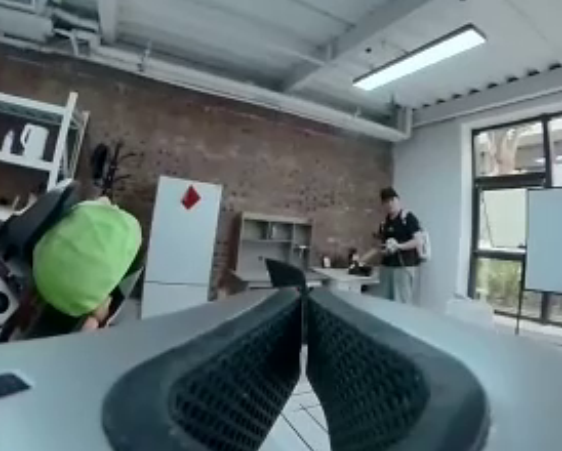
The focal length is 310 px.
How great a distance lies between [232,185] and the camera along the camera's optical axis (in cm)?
333.2

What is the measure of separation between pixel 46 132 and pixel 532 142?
4708 mm

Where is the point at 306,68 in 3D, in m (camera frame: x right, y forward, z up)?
(0.248, 2.800, 1.544)

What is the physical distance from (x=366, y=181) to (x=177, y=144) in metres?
2.49

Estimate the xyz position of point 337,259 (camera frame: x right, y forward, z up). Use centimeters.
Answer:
(71.0, 400.8, -44.4)

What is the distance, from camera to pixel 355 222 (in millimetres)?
4094

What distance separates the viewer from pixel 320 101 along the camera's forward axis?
3.69 meters

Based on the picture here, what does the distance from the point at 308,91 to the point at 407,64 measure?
69.55 inches

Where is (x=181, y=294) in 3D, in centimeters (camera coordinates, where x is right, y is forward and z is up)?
(-81.1, 258.9, -58.3)

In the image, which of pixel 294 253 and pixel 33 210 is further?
pixel 294 253

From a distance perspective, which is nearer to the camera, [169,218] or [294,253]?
[169,218]

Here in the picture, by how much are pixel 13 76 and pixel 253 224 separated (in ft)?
9.42

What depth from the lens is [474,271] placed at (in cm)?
344.9

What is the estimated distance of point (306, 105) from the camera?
10.366 feet

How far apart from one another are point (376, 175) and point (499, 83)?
201.4 cm

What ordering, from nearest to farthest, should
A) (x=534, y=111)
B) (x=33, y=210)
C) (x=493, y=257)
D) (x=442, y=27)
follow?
(x=33, y=210) → (x=442, y=27) → (x=534, y=111) → (x=493, y=257)

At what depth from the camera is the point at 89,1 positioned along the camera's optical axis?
2.00 meters

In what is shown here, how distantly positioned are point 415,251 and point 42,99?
4.06m

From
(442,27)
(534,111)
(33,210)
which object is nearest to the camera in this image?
(33,210)

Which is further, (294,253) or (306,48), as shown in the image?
(294,253)

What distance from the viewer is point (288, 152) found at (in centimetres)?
358.1

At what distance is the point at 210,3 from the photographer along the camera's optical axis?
6.556ft

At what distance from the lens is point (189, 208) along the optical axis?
8.360 ft
